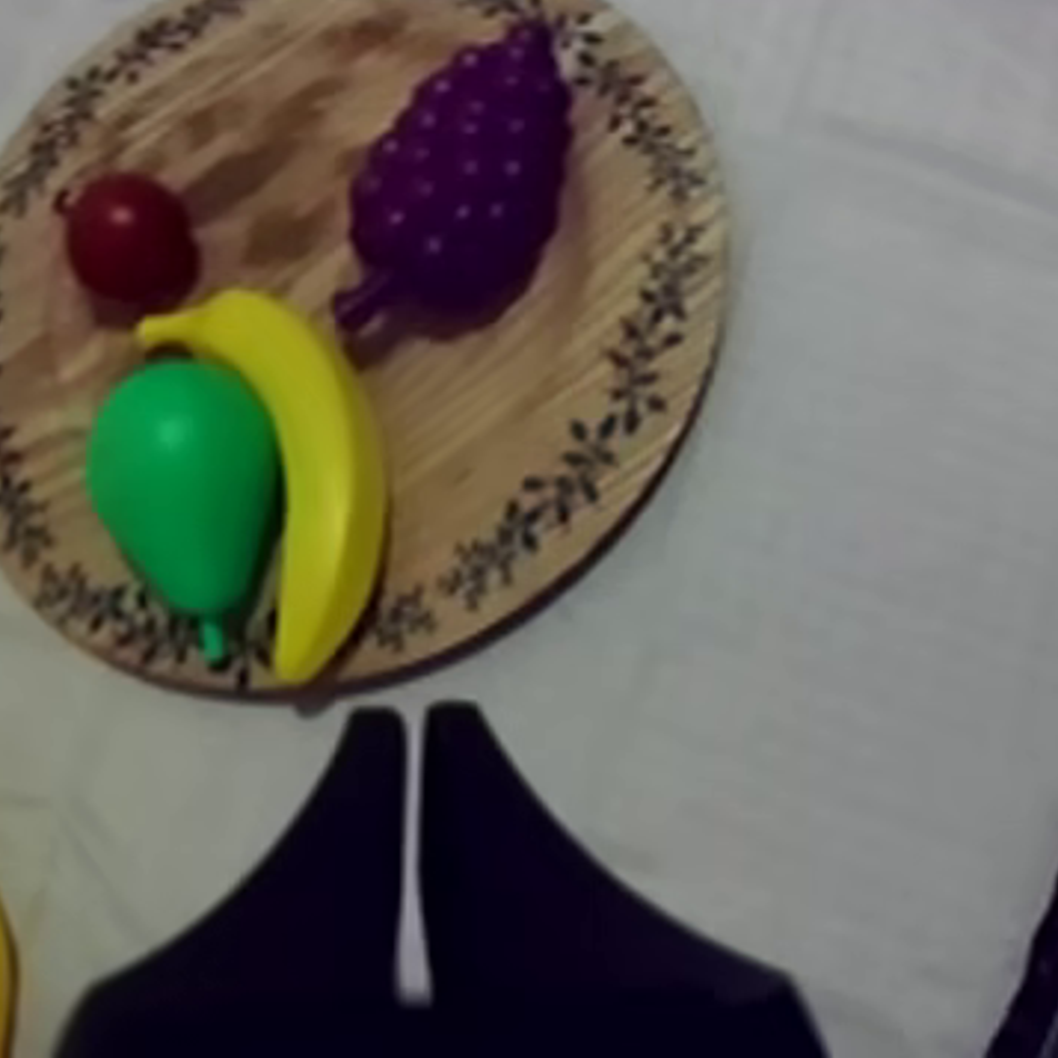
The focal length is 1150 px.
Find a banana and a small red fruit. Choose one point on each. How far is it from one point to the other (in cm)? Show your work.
Banana: pixel (247, 333), depth ~ 39.6 cm
Small red fruit: pixel (128, 238), depth ~ 41.6 cm
Gap across the image ~ 6.3 cm
Depth gap = 41.6 - 39.6 = 2.0 cm
Distance = sqrt(gap across the image**2 + depth gap**2) = sqrt(6.3**2 + 2.0**2) = 6.6 cm
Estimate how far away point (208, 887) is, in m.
0.386
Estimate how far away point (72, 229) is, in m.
0.419
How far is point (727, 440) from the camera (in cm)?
37.7
